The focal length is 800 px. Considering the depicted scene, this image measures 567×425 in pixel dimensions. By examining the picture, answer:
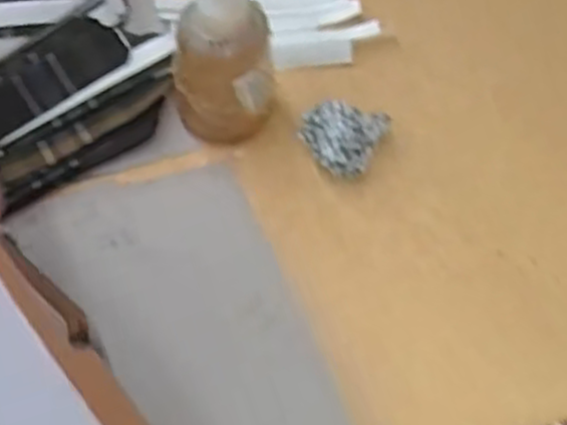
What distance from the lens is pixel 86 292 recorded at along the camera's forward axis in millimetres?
503

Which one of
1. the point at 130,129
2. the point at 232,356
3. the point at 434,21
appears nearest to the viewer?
the point at 232,356

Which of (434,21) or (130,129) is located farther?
(434,21)

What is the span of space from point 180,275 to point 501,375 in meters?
0.209

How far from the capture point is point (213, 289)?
1.656 ft

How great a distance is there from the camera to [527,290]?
51.0 cm

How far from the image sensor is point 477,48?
60.4cm

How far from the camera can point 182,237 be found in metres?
0.518

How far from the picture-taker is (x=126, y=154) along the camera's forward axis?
0.541 metres

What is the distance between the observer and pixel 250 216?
0.526m

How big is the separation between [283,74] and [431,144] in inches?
4.63

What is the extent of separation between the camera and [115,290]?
506mm

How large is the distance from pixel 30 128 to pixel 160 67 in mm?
98

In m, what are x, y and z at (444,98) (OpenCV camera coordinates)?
(0.116, -0.082, 0.573)

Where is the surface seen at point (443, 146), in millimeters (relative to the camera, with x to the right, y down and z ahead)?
(111, -46, 553)

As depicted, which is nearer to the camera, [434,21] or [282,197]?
[282,197]

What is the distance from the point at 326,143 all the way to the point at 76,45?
0.185 m

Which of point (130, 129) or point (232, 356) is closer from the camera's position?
point (232, 356)

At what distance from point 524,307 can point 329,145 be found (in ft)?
0.532

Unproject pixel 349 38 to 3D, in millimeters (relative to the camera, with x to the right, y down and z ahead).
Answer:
(49, -128, 583)

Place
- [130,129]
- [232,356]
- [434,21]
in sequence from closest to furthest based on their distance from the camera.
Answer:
[232,356] → [130,129] → [434,21]

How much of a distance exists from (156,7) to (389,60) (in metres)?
0.175

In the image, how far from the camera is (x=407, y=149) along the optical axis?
0.553 m
